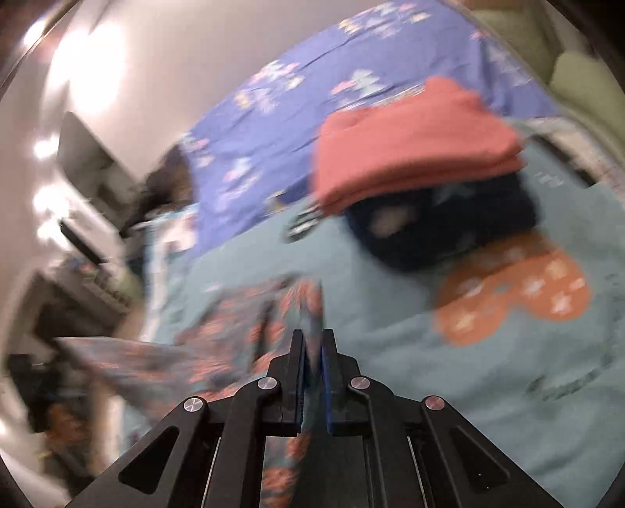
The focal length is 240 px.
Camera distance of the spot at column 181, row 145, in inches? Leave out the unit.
41.3
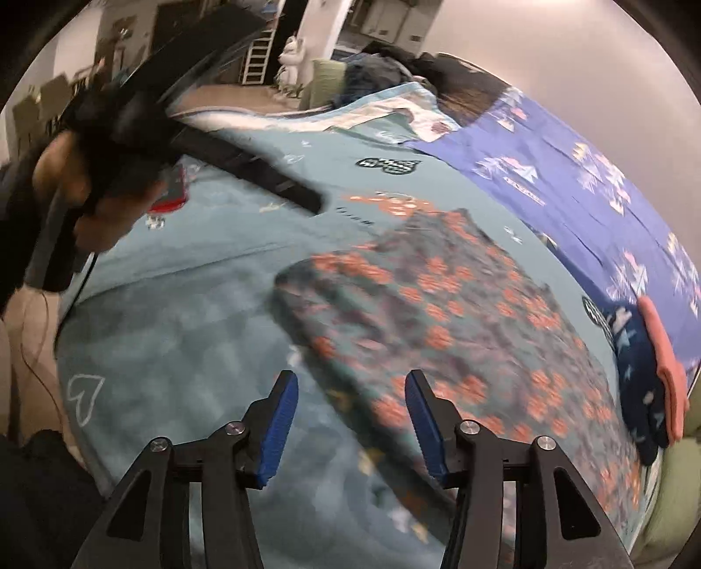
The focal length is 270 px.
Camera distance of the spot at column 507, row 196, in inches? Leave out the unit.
26.9
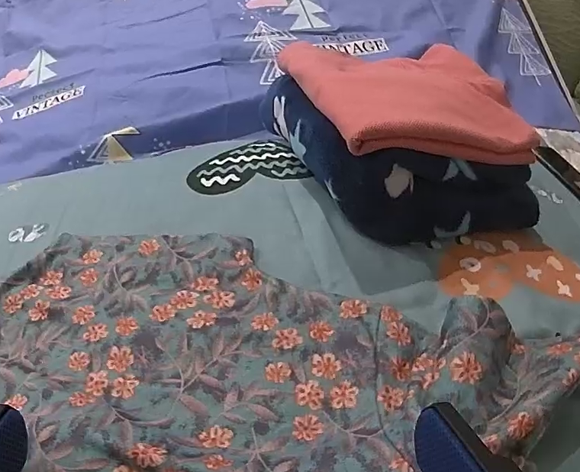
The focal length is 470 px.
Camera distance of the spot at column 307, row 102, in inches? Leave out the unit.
18.4
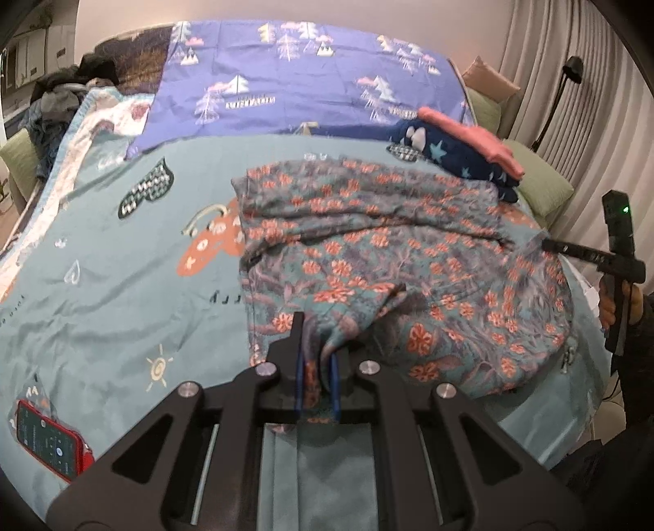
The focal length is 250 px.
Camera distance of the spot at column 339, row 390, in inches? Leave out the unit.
2.7
